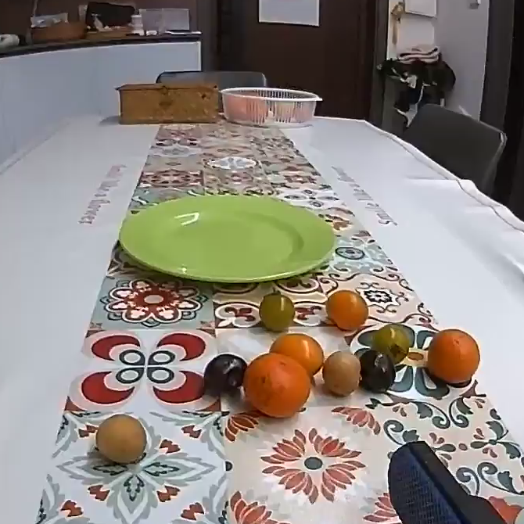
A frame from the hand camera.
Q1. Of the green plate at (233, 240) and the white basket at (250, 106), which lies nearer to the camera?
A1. The green plate is the nearer one.

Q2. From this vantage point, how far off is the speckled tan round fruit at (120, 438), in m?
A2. Depth: 0.25 meters.

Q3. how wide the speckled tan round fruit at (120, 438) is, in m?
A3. My estimate is 0.03 meters.

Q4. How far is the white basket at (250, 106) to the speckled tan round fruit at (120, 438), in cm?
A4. I get 106 centimeters.

